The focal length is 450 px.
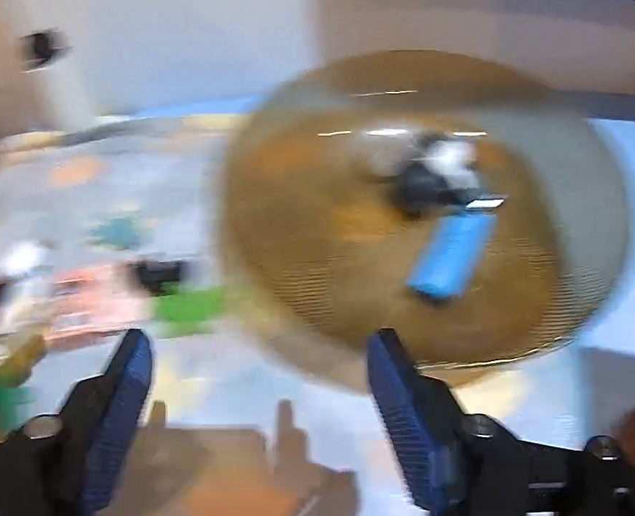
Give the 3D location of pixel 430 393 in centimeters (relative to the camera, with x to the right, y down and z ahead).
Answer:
(2.5, 2.9, 9.2)

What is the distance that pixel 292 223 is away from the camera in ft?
1.025

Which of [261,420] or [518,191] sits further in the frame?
[518,191]

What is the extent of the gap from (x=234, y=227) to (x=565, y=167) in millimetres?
240

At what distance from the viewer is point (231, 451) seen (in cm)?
22.6

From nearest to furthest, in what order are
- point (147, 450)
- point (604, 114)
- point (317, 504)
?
1. point (317, 504)
2. point (147, 450)
3. point (604, 114)

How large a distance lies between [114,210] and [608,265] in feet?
1.172

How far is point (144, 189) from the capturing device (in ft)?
1.159

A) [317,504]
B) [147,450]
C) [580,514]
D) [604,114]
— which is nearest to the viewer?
[580,514]

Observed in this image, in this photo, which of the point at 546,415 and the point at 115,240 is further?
the point at 115,240

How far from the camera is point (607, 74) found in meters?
0.401

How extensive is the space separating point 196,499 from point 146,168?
0.273 m

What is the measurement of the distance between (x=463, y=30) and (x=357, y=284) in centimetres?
28.2

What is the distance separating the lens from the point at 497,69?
0.309 metres

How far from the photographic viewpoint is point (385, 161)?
0.338 meters

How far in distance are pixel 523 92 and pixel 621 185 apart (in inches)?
4.54

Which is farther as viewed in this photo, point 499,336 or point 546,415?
point 499,336

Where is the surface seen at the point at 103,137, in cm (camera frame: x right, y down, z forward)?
(-20.3, -11.4, 37.9)

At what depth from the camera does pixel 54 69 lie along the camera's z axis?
12.71 inches

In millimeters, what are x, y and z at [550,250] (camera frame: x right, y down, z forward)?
(167, -3, 288)

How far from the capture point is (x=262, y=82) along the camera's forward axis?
1.430ft

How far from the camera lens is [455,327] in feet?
0.859

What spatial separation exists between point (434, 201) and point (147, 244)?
212mm
